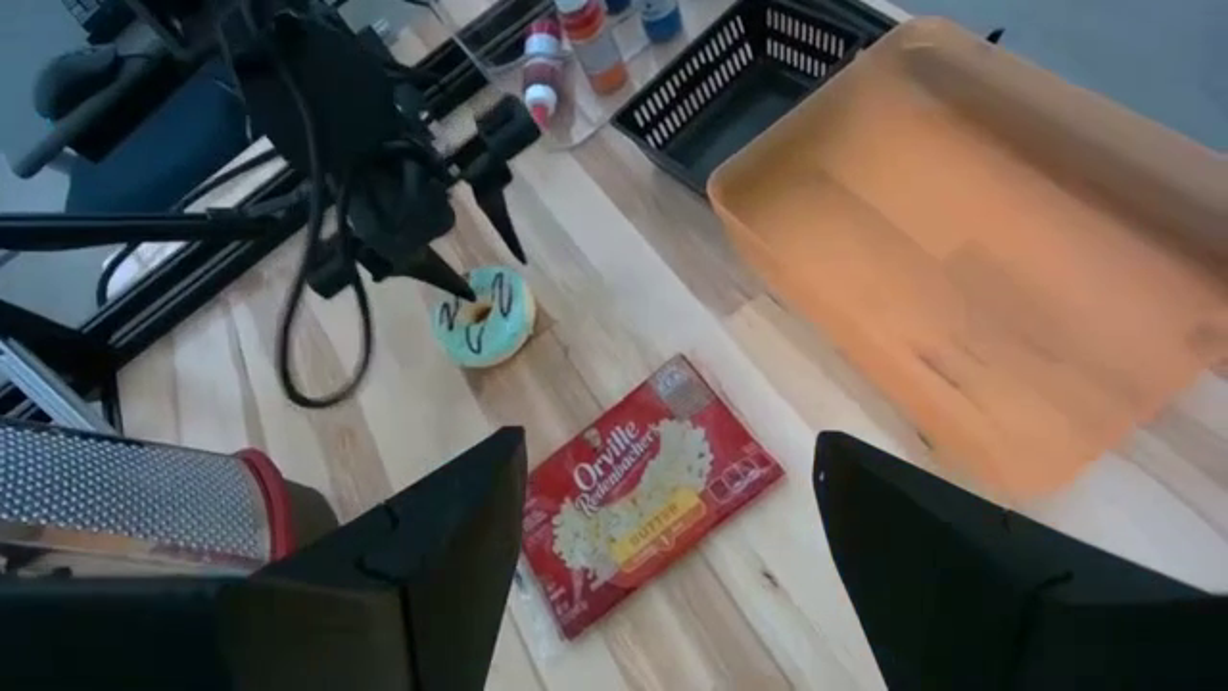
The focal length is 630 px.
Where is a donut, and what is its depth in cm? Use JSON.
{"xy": [484, 327], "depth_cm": 46.1}
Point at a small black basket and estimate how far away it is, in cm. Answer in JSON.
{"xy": [774, 47], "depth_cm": 49.6}
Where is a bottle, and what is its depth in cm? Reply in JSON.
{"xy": [603, 68], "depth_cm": 53.5}
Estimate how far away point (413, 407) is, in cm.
48.9
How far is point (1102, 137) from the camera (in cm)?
35.3
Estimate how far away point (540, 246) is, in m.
0.514
